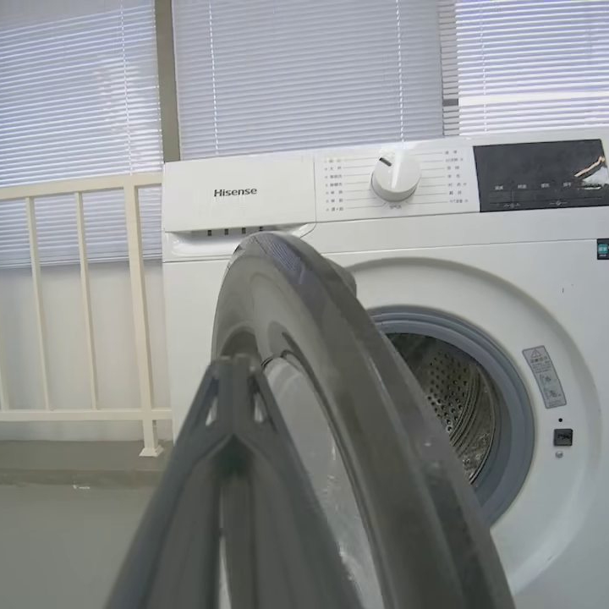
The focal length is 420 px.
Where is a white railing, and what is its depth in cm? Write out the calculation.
Pixel: (146, 415)
Edges: (4, 188), (13, 420)
Size in pixels = √((13 - 4)² + (420 - 188)²) = 232 px
Physical size ≈ 75.2 cm
Distance from the camera = focal length · physical size / size in pixels = 420 · 75.2 / 232 = 136.1 cm
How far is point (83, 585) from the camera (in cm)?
83.2
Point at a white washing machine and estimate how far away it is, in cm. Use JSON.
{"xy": [488, 229], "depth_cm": 48.4}
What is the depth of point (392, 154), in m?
0.49
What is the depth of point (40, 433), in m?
1.44
